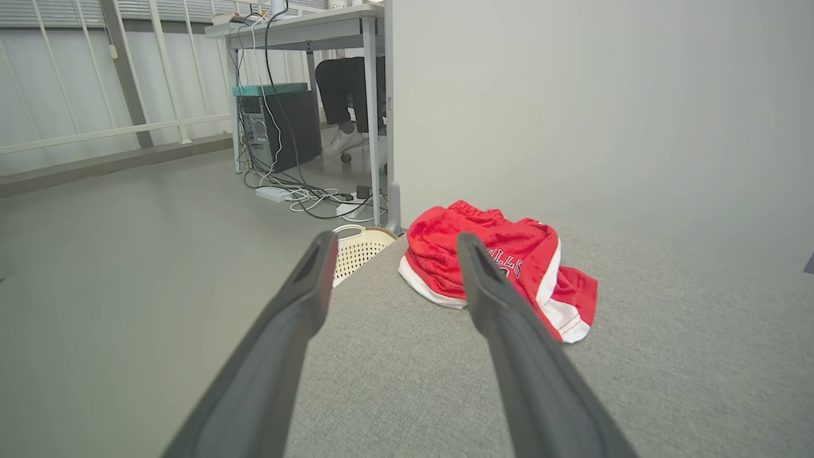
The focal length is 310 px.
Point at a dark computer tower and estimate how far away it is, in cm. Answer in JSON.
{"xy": [295, 100], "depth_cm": 184.0}
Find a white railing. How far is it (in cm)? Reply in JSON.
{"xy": [179, 123], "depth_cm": 218.4}
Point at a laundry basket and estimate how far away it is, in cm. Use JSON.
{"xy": [360, 245], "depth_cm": 94.9}
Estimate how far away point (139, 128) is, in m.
2.045
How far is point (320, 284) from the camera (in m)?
0.085
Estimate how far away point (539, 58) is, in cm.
68.7
